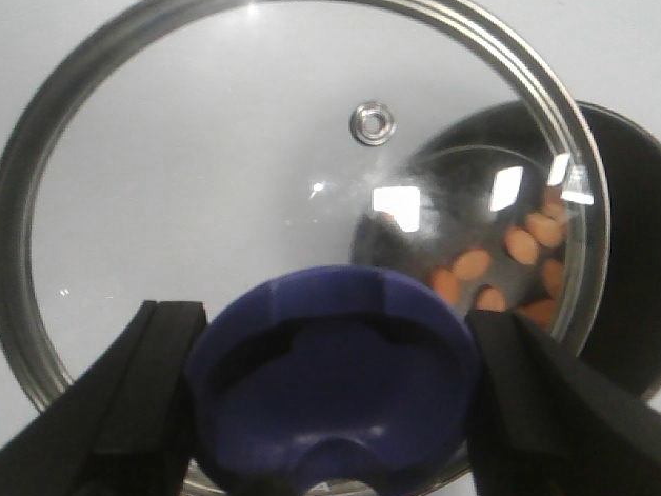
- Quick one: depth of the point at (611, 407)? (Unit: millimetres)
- 76 mm
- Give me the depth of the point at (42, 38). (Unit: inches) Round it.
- 12 in
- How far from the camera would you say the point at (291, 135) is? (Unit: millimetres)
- 321 mm
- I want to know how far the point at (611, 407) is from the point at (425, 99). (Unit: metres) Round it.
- 0.28 m
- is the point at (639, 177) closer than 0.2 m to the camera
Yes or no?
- no
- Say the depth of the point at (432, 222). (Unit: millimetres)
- 320 mm
